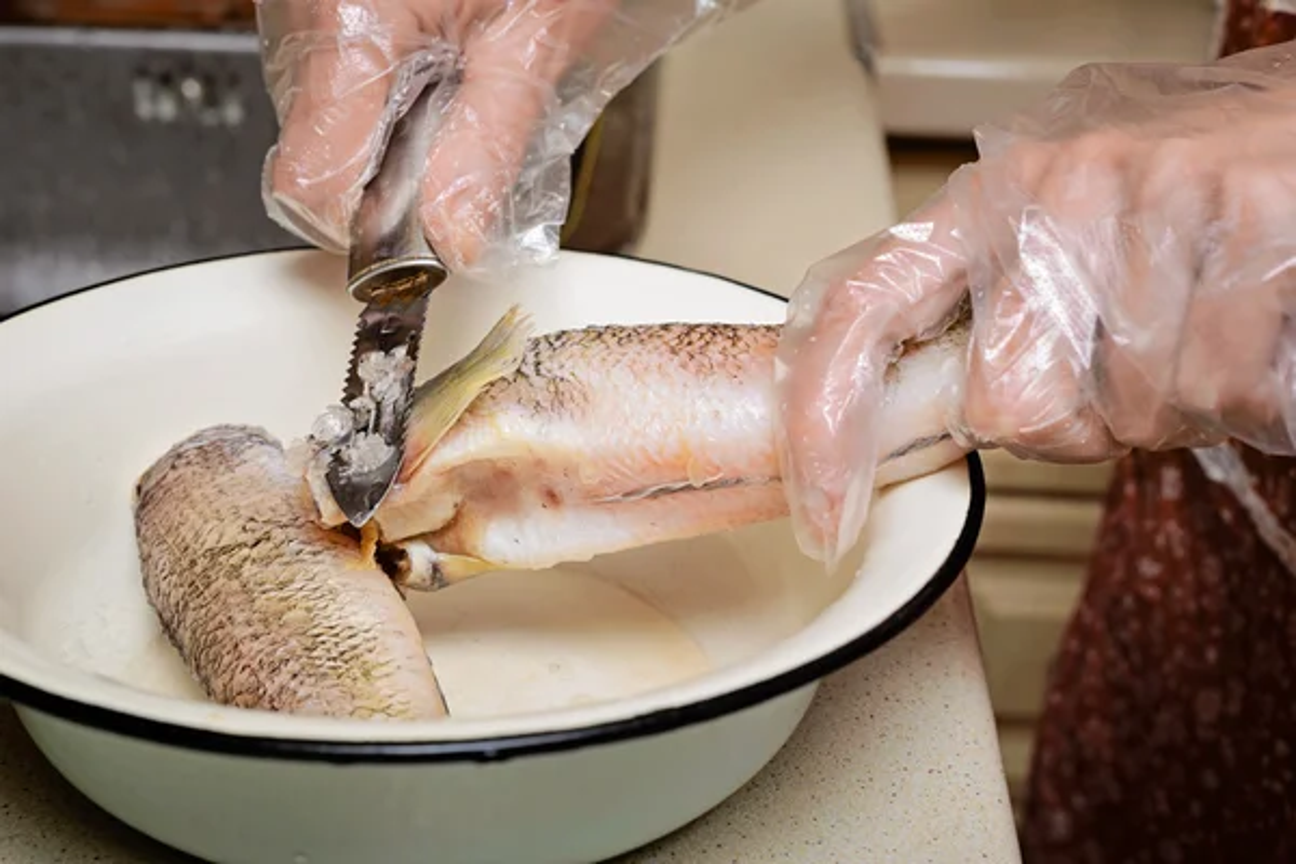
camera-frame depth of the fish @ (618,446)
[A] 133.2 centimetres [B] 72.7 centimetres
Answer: [B]
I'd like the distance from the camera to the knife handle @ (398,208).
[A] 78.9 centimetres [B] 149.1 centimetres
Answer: [A]
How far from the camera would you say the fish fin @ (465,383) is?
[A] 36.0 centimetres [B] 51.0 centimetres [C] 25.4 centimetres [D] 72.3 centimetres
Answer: [D]
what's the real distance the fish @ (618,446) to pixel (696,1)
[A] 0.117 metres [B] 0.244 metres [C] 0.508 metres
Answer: [B]
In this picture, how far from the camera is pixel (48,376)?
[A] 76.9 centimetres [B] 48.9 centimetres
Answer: [A]
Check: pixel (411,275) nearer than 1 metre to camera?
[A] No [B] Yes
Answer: [B]
